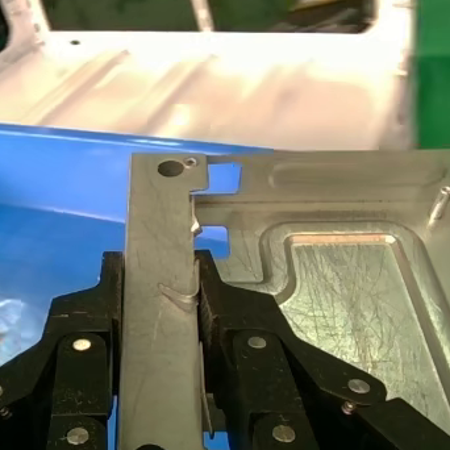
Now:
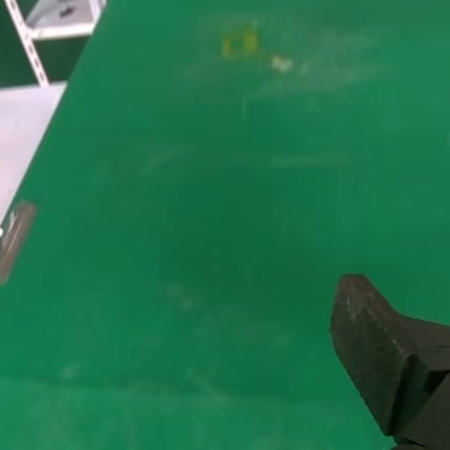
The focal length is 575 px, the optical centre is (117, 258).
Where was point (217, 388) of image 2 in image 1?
out of view
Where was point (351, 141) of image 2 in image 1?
out of view
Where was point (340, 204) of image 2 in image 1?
out of view
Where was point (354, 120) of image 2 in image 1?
out of view
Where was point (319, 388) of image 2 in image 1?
out of view
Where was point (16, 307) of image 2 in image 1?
out of view
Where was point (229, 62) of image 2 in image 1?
out of view
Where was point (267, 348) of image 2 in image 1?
out of view
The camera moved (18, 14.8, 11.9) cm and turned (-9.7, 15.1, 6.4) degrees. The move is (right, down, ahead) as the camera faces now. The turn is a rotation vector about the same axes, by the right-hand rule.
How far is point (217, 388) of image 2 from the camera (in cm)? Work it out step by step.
Same point in image 1: out of view, so can't triangulate
Estimated depth ~ 30.1 cm
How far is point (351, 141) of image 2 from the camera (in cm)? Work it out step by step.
Same point in image 1: out of view, so can't triangulate
Estimated depth ~ 40.8 cm
